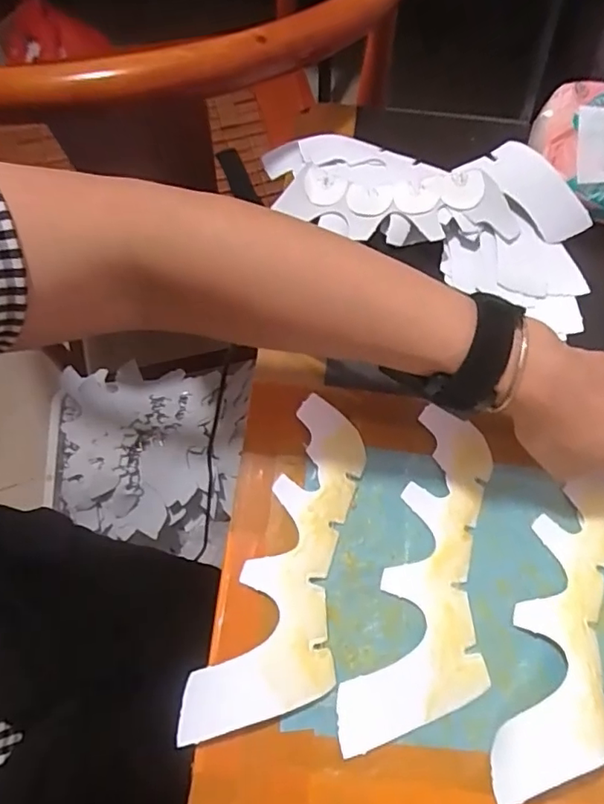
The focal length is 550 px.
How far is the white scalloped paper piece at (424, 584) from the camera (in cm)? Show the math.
Edge pixels: (451, 415), (349, 758)
Real span ≈ 22.7 cm
Span in pixels = √((451 - 349)² + (758 - 415)²) = 358 px
Distance from the camera = focal length · real span / span in pixels = 550 · 22.7 / 358 = 34.9 cm
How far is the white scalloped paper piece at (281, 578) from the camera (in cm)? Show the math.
Edge pixels: (322, 397), (179, 746)
Real span ≈ 23.5 cm
Span in pixels = √((322 - 179)² + (746 - 397)²) = 377 px
Distance from the camera = focal length · real span / span in pixels = 550 · 23.5 / 377 = 34.3 cm
